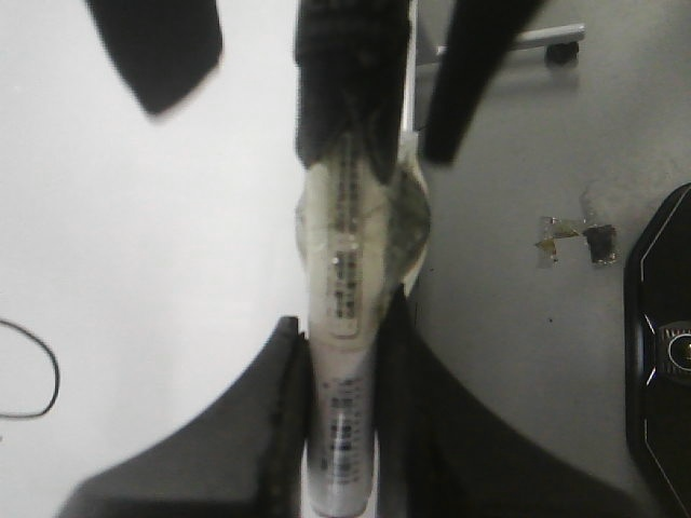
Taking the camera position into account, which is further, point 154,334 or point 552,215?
point 552,215

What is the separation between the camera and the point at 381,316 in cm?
10.5

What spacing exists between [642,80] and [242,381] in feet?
3.80

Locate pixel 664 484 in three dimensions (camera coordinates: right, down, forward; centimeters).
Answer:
(45.7, 35.8, 76.4)

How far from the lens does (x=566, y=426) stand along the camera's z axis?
912mm

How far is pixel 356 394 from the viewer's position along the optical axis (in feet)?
0.35

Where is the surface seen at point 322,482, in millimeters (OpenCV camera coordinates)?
(-5, 53, 114)

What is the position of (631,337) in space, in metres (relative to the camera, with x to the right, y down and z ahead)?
(0.460, 0.165, 0.862)

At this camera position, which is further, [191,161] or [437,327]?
[437,327]

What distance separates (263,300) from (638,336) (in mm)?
735

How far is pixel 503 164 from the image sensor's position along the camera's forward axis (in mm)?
1097

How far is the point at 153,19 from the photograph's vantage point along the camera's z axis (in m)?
0.09

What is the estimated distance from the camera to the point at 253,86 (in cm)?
33.7

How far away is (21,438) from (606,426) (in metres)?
0.90

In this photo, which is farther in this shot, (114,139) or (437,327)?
(437,327)

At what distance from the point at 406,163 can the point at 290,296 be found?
0.23 meters

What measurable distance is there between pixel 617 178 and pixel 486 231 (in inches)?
10.13

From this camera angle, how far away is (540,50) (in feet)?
3.70

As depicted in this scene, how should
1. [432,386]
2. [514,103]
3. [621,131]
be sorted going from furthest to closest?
[514,103]
[621,131]
[432,386]

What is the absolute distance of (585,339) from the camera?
94.7 centimetres

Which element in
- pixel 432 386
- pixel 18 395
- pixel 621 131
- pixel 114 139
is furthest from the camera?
pixel 621 131

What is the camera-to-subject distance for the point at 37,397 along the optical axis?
10.09 inches

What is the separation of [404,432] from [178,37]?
0.08 metres
